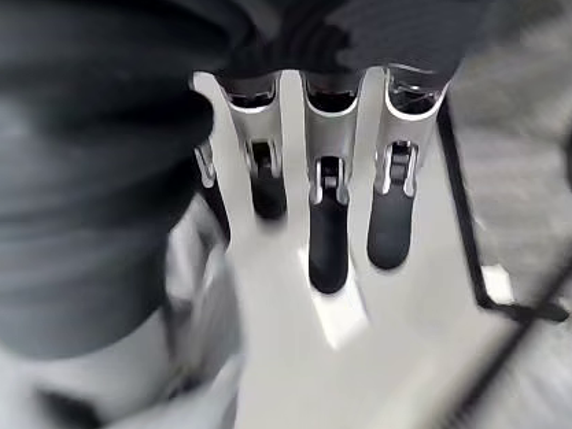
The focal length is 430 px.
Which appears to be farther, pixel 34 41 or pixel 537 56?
pixel 537 56

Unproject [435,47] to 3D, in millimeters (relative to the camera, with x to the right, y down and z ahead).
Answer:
(31, -35, 89)

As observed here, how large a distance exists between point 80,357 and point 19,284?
0.032 meters

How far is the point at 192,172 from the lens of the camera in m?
0.090

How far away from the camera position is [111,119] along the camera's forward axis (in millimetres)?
76

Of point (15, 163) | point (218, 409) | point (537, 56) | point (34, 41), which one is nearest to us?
point (34, 41)

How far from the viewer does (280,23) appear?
0.246ft

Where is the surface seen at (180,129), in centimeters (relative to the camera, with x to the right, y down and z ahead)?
(-1.9, -1.6, 8.3)

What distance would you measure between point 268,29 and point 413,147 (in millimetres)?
64

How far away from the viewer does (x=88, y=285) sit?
0.089 meters

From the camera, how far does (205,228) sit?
20.0 centimetres

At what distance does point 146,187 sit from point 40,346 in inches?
1.79

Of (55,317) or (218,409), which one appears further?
(218,409)

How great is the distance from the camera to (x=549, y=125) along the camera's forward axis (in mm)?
807

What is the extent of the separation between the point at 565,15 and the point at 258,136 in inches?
31.58

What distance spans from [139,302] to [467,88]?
2.973 feet

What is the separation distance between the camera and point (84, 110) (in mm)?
72

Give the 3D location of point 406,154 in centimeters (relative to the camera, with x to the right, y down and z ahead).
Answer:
(3.5, -1.8, 12.4)

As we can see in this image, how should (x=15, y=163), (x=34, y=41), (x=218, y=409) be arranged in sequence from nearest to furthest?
(x=34, y=41)
(x=15, y=163)
(x=218, y=409)

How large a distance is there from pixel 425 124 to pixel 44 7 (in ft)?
0.321

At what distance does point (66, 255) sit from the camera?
8.1cm

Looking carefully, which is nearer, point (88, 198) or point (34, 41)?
point (34, 41)

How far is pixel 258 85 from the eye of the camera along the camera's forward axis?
0.411 feet
